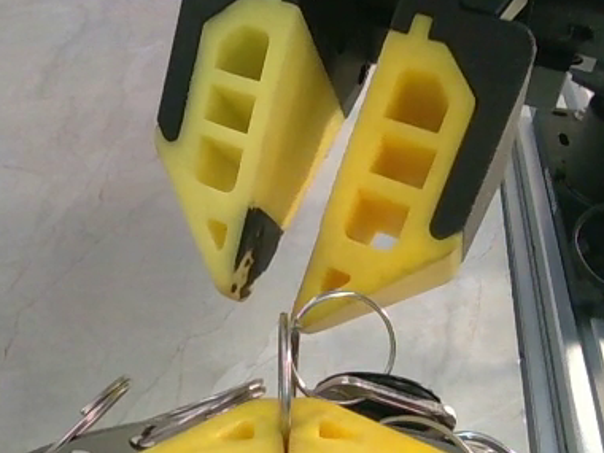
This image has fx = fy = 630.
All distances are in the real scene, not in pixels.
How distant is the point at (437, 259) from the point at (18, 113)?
I get 407 mm.
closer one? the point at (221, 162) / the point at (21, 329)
the point at (221, 162)
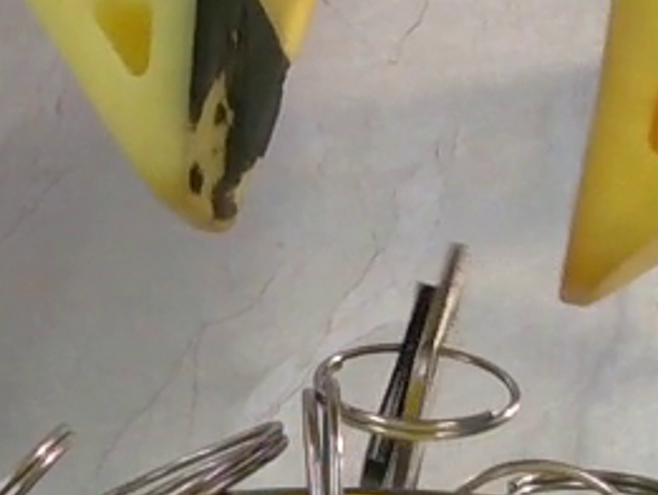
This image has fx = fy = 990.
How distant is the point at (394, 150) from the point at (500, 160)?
I get 38 mm.
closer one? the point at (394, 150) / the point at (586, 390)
the point at (586, 390)
